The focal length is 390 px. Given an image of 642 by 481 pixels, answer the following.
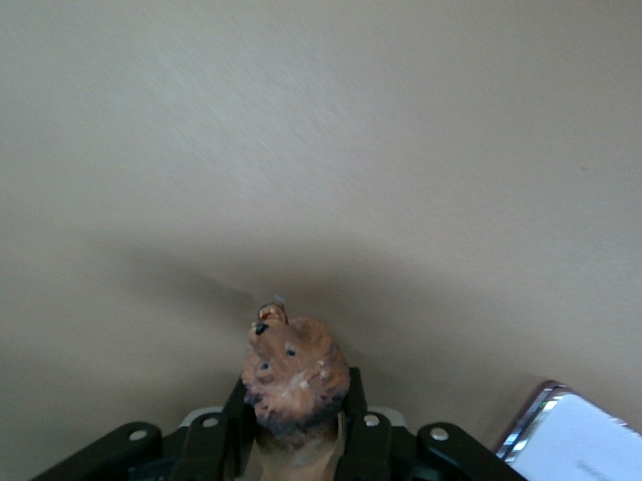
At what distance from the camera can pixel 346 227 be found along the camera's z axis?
0.18m

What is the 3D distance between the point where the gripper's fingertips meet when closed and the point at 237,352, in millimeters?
42

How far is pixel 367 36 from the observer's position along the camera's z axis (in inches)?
6.79

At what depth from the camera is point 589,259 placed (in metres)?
0.20

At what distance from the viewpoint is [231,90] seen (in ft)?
0.56

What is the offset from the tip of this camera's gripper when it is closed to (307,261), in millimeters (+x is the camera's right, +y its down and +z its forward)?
(2, -55, 22)

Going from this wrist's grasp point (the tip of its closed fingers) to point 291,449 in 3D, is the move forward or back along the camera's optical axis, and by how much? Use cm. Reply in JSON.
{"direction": "back", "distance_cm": 3.1}

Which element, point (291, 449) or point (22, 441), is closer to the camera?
point (291, 449)

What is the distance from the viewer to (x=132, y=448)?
0.10m

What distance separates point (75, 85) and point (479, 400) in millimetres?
246

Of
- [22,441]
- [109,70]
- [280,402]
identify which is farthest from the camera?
[22,441]

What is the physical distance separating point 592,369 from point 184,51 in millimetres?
257

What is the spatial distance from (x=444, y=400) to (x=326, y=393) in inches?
3.89

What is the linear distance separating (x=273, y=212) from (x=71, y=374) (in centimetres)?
12.5

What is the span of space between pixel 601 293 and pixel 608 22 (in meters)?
0.13

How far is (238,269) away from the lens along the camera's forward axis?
184 mm

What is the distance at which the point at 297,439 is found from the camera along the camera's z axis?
0.429 feet

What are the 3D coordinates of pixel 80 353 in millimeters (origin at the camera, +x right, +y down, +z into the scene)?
(-116, 52, 184)

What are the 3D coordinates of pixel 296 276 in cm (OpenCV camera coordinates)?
(-1.3, 1.5, 18.7)

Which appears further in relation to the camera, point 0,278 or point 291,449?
point 0,278

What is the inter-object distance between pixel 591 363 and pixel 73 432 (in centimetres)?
26.8

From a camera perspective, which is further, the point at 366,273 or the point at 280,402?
the point at 366,273

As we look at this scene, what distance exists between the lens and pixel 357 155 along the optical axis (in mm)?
180

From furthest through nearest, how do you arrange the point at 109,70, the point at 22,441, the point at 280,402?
the point at 22,441 > the point at 109,70 > the point at 280,402

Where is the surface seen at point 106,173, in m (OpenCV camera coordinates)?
(-0.098, -0.032, 0.173)

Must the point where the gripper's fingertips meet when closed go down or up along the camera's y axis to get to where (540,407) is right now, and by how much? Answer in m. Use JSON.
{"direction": "down", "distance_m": 0.023}

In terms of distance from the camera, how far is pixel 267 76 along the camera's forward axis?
17.2 centimetres
